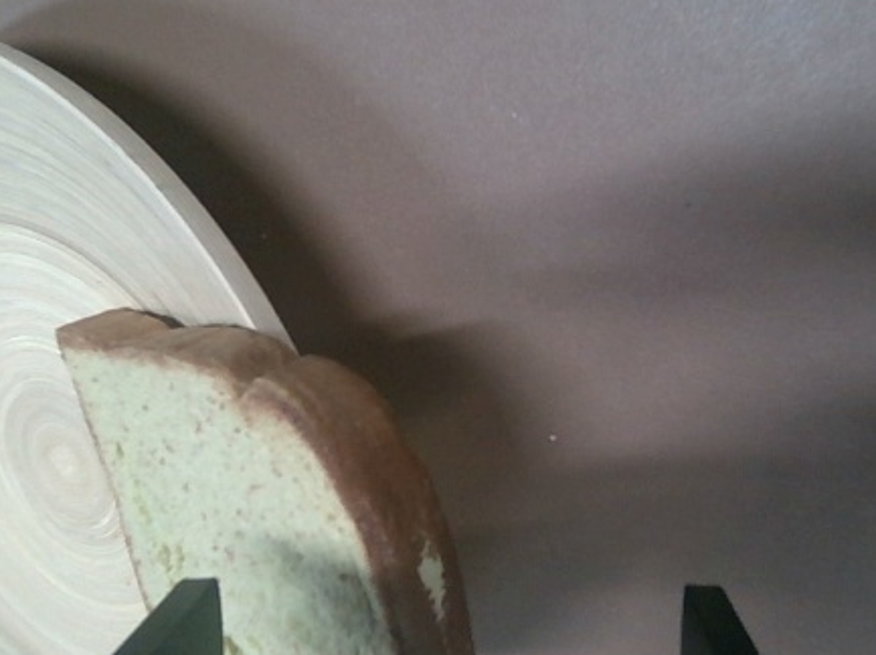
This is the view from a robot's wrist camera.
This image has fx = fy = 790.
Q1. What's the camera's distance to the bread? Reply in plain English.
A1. Approximately 16.5 cm.

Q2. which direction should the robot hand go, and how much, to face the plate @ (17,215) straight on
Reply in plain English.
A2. 14.3 cm left and 8.3 cm up.

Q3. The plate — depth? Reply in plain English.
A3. Maybe 24.3 cm.

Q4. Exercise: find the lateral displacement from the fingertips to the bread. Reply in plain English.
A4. Looks like 4.1 cm left.

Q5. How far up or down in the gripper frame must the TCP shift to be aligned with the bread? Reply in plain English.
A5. Around 2.7 cm up, I think.

